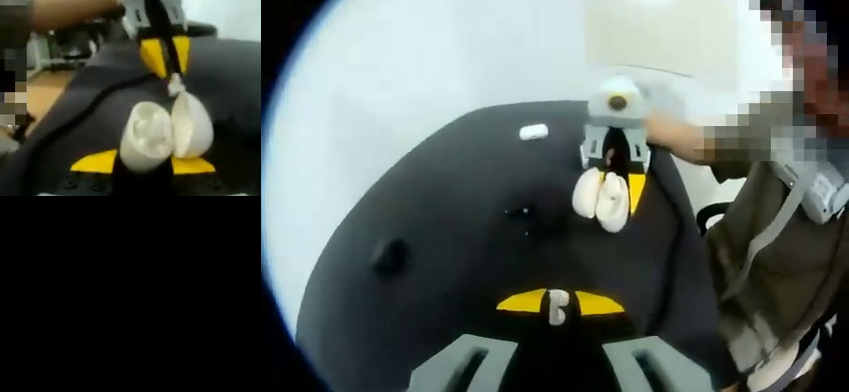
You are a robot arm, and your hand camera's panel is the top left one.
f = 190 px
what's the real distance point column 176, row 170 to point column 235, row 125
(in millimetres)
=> 100
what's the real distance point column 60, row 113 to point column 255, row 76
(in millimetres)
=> 299
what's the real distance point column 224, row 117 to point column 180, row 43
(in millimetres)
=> 108
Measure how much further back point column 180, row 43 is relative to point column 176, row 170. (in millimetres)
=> 132
